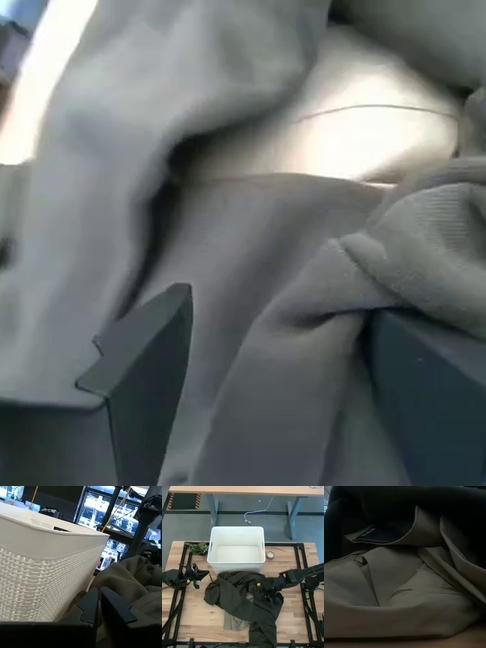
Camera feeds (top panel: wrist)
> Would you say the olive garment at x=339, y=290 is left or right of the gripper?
In this image, the olive garment at x=339, y=290 sits on the gripper's right.
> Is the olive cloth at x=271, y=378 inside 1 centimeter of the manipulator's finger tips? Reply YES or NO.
NO
